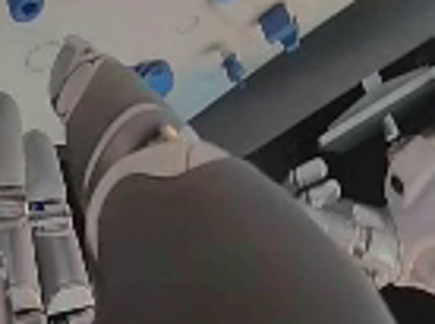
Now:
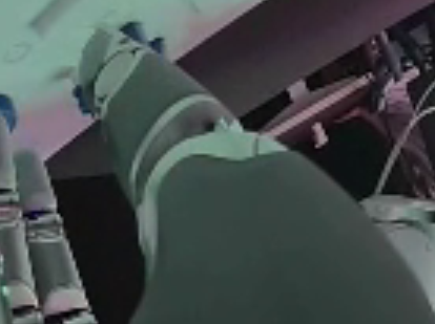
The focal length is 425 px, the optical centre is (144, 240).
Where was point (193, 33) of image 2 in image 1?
[318, 14]
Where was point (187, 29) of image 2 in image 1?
[314, 11]
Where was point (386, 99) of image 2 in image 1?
out of view
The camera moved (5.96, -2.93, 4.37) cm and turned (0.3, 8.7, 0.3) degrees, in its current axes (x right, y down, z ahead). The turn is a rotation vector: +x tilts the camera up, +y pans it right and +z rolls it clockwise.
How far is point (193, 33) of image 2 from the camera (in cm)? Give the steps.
Match in image 1: (318, 14)
Lens distortion: too large to triangulate
Depth by eye: about 30.7 cm
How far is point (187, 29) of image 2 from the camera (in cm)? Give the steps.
Match in image 1: (314, 11)
Lens distortion: too large to triangulate
Depth by eye: about 29.3 cm
